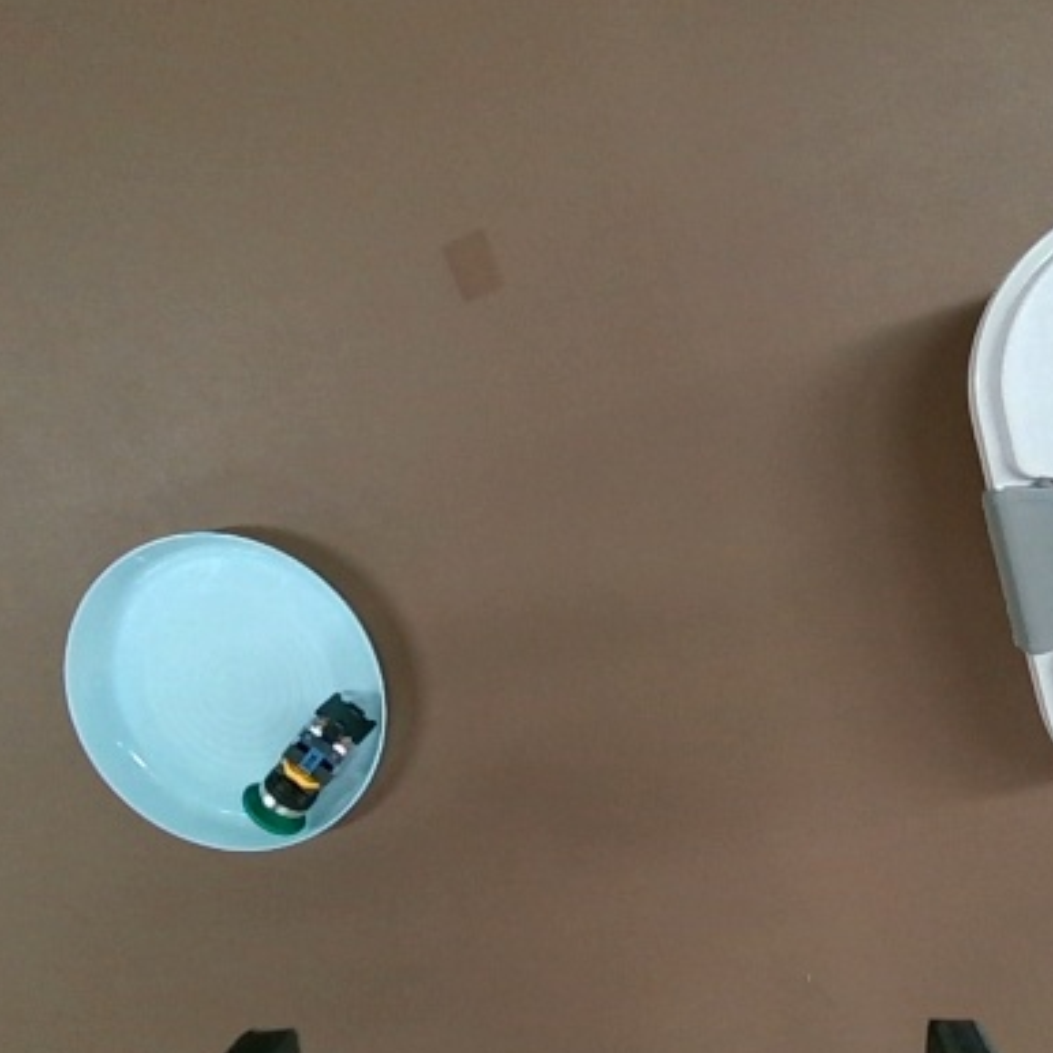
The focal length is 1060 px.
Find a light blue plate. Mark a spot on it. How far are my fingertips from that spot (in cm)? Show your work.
Where the fingertips would meet: pixel (621, 1044), depth ≈ 16.4 cm
Light blue plate: pixel (208, 645), depth ≈ 59.4 cm
Ahead = object depth - fingertip depth = 59.4 - 16.4 = 43.0 cm
Right of the fingertips ≈ -26.0 cm
Down from the fingertips ≈ -6.2 cm
Straight-line distance = √(ahead² + right² + down²) = √(43.0² + (-26.0)² + (-6.2)²) = 50.6 cm
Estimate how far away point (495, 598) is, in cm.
57.6
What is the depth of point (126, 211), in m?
0.540
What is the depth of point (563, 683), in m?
0.586
